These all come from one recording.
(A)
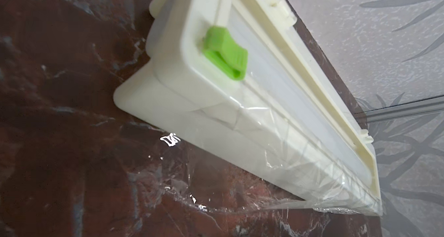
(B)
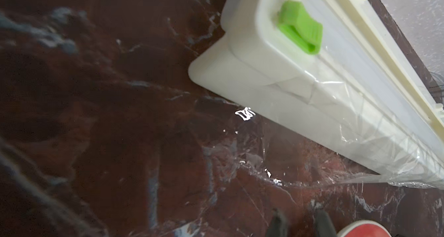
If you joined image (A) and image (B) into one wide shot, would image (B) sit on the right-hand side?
no
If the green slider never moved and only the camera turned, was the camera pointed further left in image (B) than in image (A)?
yes
